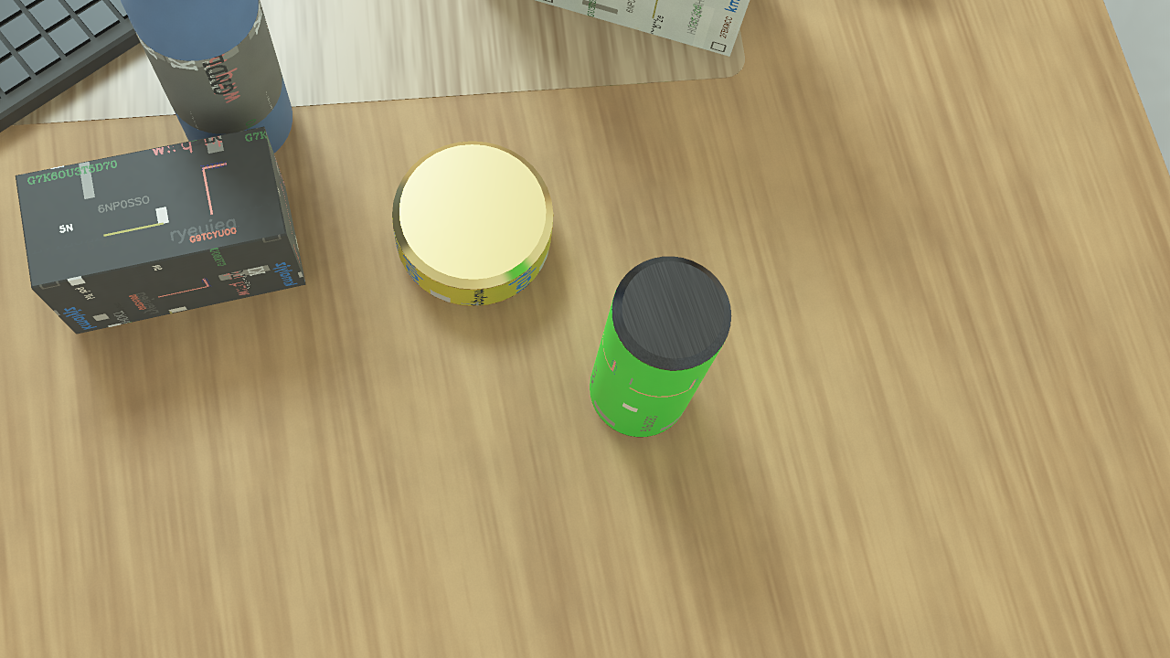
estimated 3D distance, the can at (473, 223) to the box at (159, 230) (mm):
156
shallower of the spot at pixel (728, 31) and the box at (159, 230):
box at (159, 230)
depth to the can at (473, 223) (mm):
671
